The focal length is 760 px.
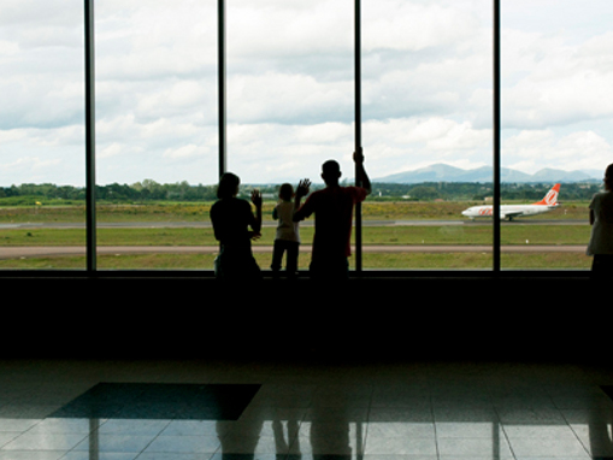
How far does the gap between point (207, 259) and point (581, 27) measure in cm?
359

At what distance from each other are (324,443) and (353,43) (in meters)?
3.35

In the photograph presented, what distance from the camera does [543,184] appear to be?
577 centimetres

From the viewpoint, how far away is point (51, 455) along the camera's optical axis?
349 cm

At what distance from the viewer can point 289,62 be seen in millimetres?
5911

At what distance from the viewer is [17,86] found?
6256 millimetres

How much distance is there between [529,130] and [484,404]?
2.38m

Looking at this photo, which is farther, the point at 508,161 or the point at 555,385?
the point at 508,161

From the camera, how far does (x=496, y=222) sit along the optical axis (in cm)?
581

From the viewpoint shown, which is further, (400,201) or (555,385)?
(400,201)

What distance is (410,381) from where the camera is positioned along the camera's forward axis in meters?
4.93

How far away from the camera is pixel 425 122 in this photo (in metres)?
5.96

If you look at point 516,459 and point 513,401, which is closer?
point 516,459

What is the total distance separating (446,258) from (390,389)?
962 inches

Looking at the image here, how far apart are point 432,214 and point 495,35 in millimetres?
1561

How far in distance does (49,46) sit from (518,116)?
12.3ft

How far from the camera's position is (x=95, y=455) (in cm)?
348

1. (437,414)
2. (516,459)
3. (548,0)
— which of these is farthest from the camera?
(548,0)

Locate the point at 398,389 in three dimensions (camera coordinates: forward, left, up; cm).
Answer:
(471, -57, -99)

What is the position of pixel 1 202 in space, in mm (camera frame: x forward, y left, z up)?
(6377, 2516, 223)

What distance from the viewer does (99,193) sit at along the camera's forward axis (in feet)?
20.4

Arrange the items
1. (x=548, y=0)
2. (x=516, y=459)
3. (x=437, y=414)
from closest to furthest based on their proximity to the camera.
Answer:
(x=516, y=459) → (x=437, y=414) → (x=548, y=0)

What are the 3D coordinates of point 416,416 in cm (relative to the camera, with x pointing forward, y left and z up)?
(411, -59, -101)
